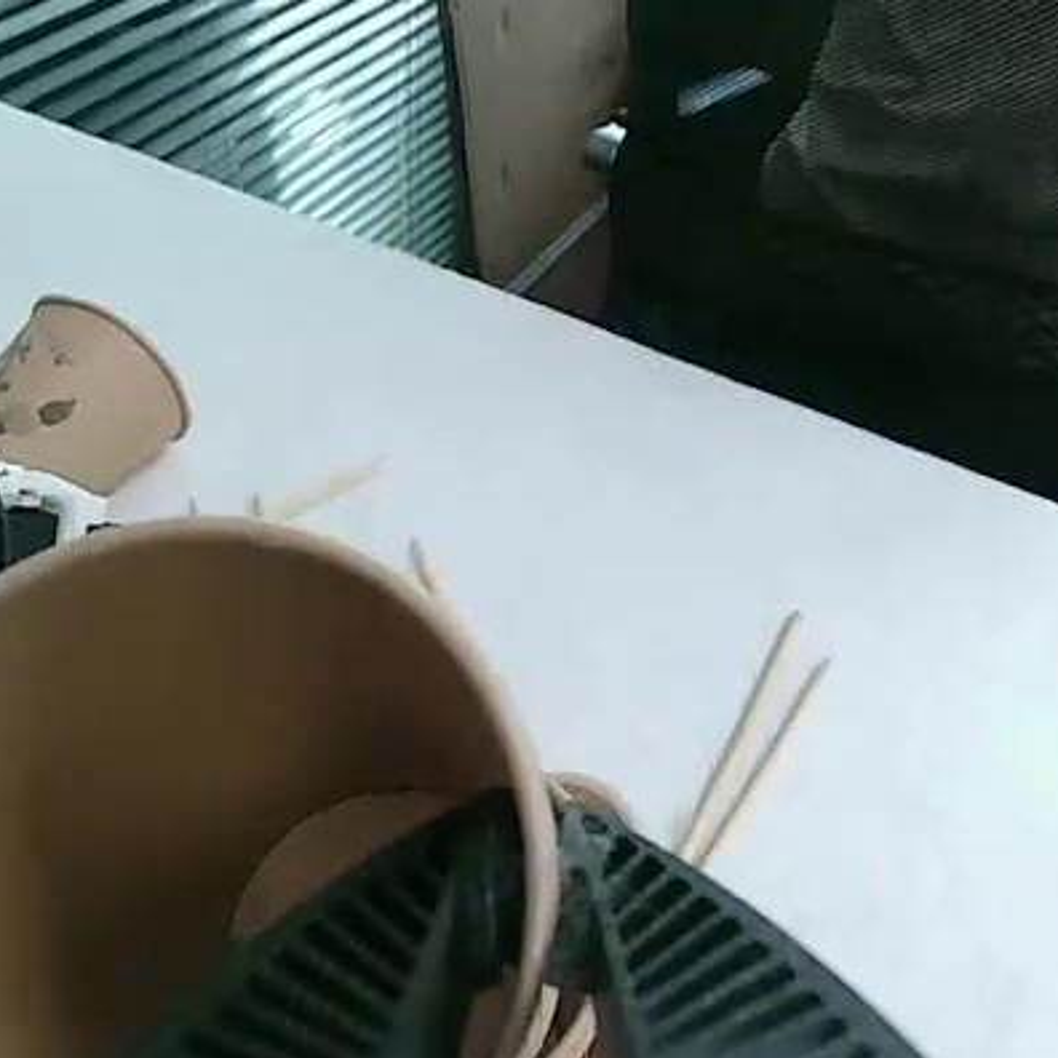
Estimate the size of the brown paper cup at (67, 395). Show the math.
Actual span ≈ 6.9 cm
Opposite edges: (5, 351), (154, 459)
Span in pixels = √((154 - 5)² + (459 - 351)²) = 184 px
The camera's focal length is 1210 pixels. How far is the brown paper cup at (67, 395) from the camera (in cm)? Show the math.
Distance from the camera = focal length × actual span / span in pixels = 1210 × 6.9 / 184 = 45.4 cm
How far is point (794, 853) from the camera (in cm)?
41.8
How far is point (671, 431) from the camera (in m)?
0.550
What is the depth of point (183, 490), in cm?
50.3
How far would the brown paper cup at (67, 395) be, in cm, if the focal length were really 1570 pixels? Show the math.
Distance from the camera = focal length × actual span / span in pixels = 1570 × 6.9 / 184 = 58.9 cm
